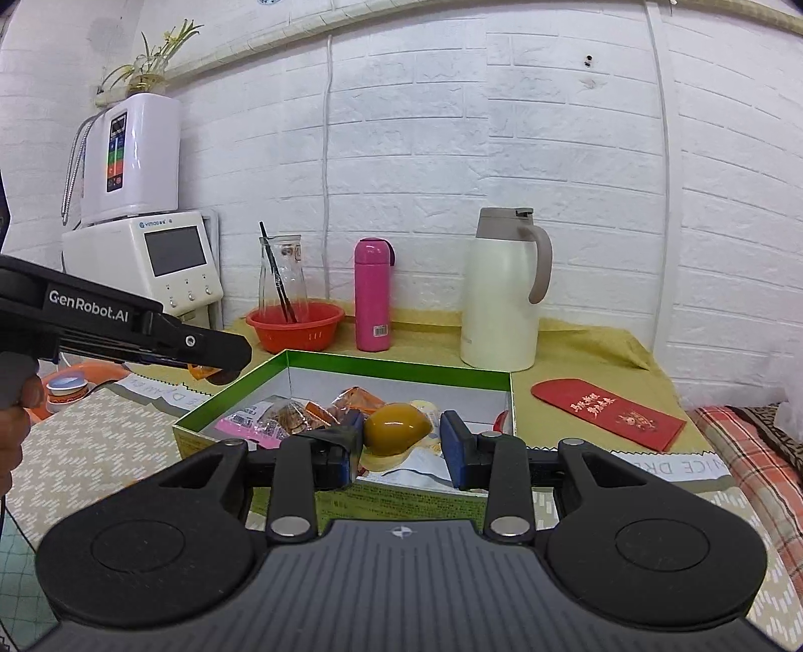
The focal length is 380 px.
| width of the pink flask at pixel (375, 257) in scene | 63 mm. |
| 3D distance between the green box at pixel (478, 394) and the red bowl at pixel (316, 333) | 335 mm. |
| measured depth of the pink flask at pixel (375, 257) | 652 mm. |
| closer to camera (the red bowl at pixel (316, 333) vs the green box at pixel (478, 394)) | The green box. |
